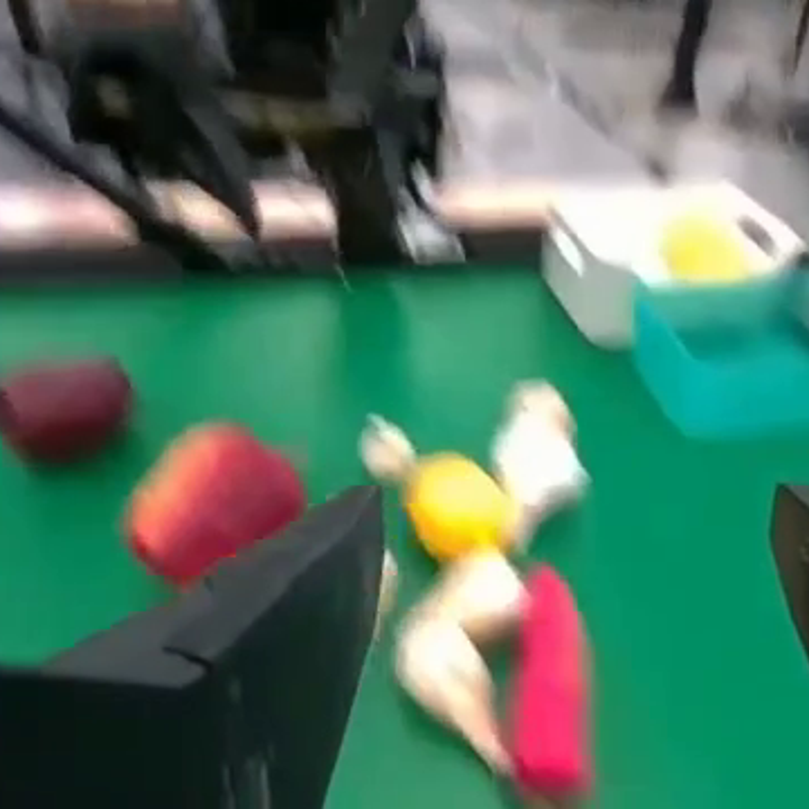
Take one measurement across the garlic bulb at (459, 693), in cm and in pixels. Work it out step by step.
Actual span ≈ 3.0 cm
Opposite edges: (437, 716), (485, 668)
Span in the image = √((485 - 437)² + (716 - 668)²) = 68 px
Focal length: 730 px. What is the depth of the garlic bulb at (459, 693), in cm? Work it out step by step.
Depth = focal length · actual span / span in the image = 730 · 3.0 / 68 = 32.2 cm
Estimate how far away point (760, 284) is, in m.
0.629
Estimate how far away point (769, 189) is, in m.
3.340
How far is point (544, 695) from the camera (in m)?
0.335
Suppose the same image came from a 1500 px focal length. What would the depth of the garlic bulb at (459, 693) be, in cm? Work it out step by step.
Depth = focal length · actual span / span in the image = 1500 · 3.0 / 68 = 66.2 cm
